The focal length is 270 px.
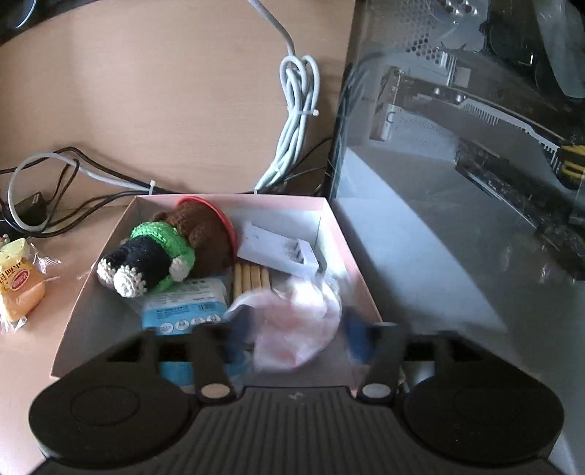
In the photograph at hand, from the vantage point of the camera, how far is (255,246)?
241 mm

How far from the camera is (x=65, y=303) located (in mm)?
197

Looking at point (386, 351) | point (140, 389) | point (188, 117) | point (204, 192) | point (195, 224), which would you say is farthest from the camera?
point (204, 192)

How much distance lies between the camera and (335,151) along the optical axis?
0.265 m

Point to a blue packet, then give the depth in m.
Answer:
[185,305], 0.170 m

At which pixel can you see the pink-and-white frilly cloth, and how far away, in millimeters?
[293, 325], 127 millimeters

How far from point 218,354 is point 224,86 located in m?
0.298

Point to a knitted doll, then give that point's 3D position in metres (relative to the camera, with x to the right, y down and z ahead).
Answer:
[154, 254], at (-0.097, 0.005, 0.169)

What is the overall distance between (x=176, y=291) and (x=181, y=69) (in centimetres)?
24.7

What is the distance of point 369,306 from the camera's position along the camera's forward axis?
0.576ft

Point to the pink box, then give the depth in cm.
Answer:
[331, 228], 25.3 cm

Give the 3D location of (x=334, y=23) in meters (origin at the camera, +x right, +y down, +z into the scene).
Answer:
(0.043, -0.260, 0.240)

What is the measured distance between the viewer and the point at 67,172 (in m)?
0.276

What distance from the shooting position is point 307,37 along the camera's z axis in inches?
9.78

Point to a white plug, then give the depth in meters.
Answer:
(280, 252), 0.255 meters

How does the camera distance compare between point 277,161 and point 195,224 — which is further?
point 277,161

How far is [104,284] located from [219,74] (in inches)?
9.80

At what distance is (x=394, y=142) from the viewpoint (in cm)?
22.2

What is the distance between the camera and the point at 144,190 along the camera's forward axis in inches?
12.30

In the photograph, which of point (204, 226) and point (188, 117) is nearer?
point (204, 226)

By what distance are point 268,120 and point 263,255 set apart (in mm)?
174

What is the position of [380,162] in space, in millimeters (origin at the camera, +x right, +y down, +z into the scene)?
(69, -71, 217)
